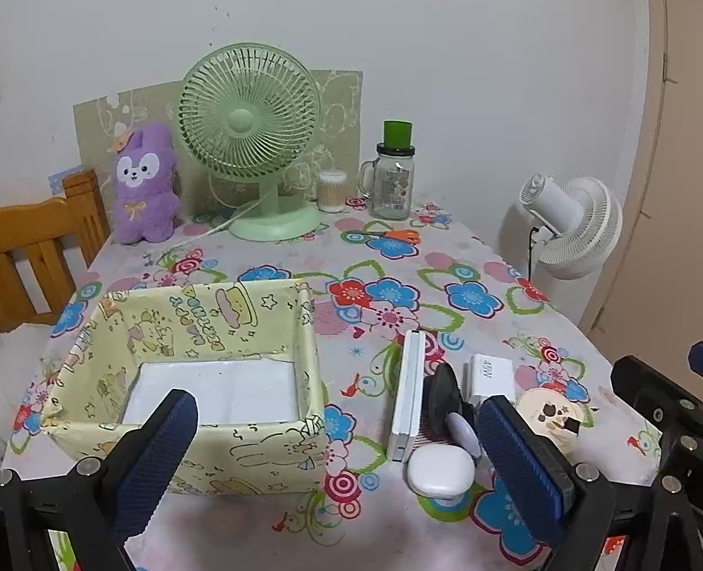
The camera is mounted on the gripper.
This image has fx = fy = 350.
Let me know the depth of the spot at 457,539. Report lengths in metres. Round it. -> About 0.20 m
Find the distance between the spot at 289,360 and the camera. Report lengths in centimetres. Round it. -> About 34 cm
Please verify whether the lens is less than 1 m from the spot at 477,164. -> Yes
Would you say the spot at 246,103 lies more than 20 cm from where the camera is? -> Yes
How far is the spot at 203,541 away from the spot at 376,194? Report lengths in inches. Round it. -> About 24 in
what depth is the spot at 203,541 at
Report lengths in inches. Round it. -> About 7 in
